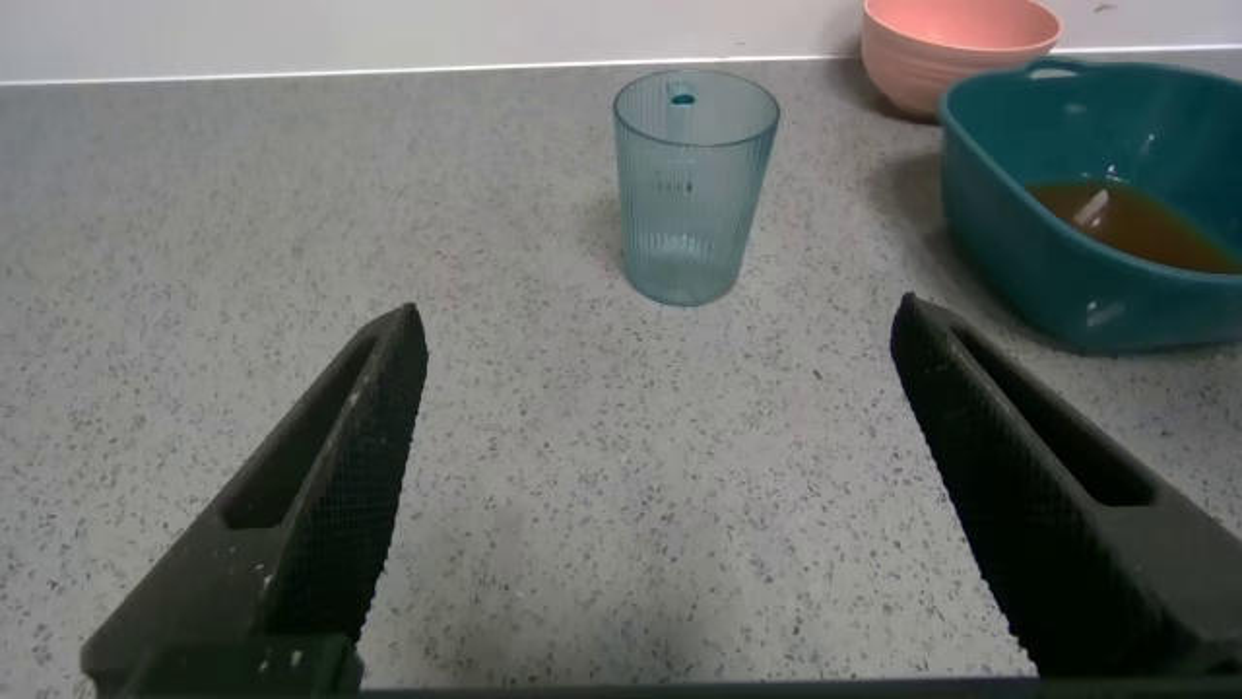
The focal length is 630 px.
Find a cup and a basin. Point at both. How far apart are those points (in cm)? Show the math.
Cup: at (693, 187), depth ≈ 30.7 cm
Basin: at (1010, 204), depth ≈ 31.9 cm
Difference in the image plane ≈ 16.4 cm
Depth difference = 31.9 − 30.7 = 1.2 cm
Straight-line distance = √(difference in the image plane² + depth difference²) = √(16.4² + 1.2²) = 16.4 cm
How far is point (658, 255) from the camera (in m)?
0.347
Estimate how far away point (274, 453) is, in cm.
8.3
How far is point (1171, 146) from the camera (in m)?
0.404
